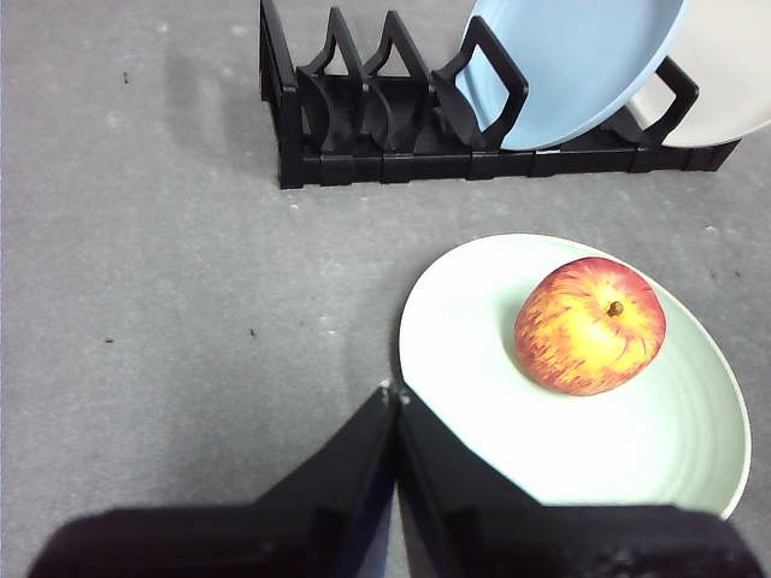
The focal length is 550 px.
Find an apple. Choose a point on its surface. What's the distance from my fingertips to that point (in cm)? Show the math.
Where the fingertips would meet: at (394, 400), depth ≈ 13.3 cm
Apple: at (590, 325), depth ≈ 28.2 cm
Forward = object depth − fingertip depth = 28.2 − 13.3 = 14.9 cm
Right of the fingertips ≈ 10.1 cm
Down from the fingertips ≈ -0.9 cm
Total distance = √(forward² + right² + down²) = √(14.9² + 10.1² + (-0.9)²) = 18.0 cm
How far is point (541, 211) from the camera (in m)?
0.430
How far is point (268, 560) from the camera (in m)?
0.052
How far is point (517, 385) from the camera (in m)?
0.317
